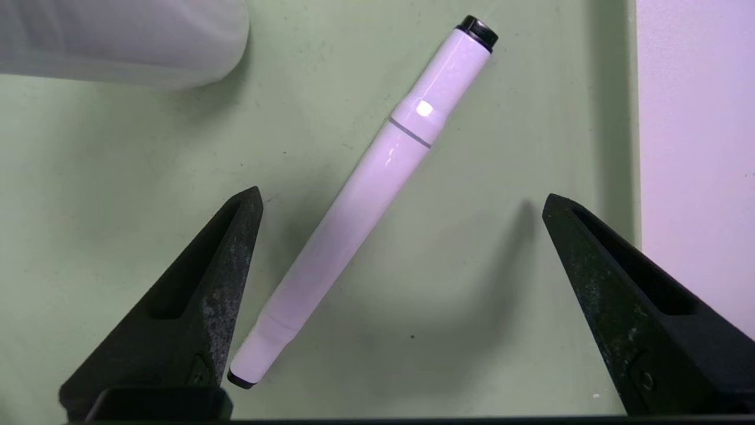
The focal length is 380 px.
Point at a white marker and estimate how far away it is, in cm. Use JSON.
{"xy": [360, 201], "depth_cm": 12.2}
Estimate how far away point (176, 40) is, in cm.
7.9
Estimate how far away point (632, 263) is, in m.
0.089
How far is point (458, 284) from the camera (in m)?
0.150
